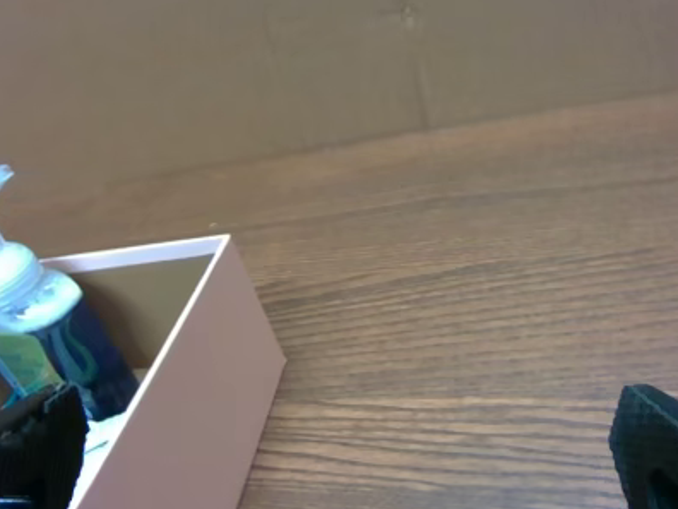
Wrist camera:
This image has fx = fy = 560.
how far is the bottle in front of gripper along the direction its pointing
Roughly is fine. Use a full sentence. Measured along the approach axis, the fingertips are short of the bottle by 18 cm.
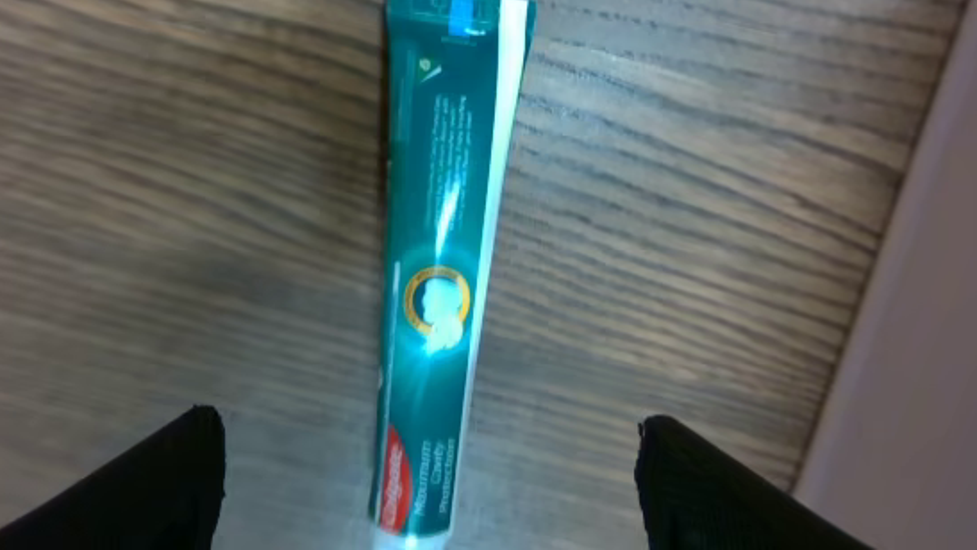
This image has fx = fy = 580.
how far is the teal toothpaste tube in front of gripper along the direction its pointing
Roughly is fine. Use a full sentence. Measured along the approach axis, the fingertips are short of the teal toothpaste tube by 6 cm.
